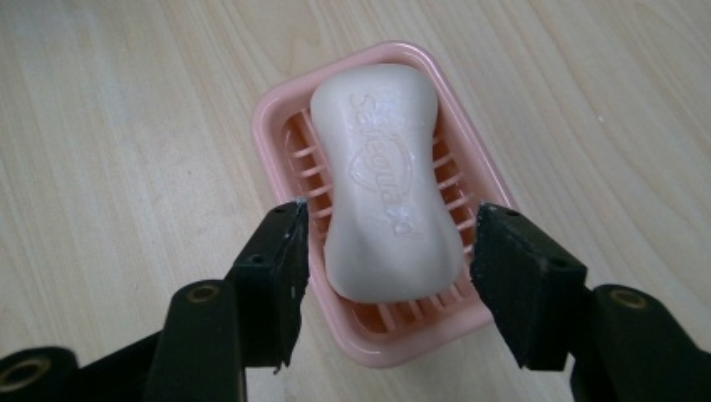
From the camera's viewpoint, the farther of the point at (299, 109) and the point at (378, 355) is the point at (299, 109).
The distance from the camera to the point at (131, 231) is 178 mm.
Seen from the camera, the point at (83, 30) lies at a depth of 204 mm.
From where the picture was taken, the point at (636, 61) is about 187 mm away.
The distance between the camera and the point at (312, 161) comes out to 152 mm.
The camera sees the point at (413, 220) at a depth of 125 mm.
Going straight from the point at (378, 355) to the point at (312, 161) covers 79 mm.
The distance separating the point at (131, 231) and the point at (299, 109) is roughly 104 mm.
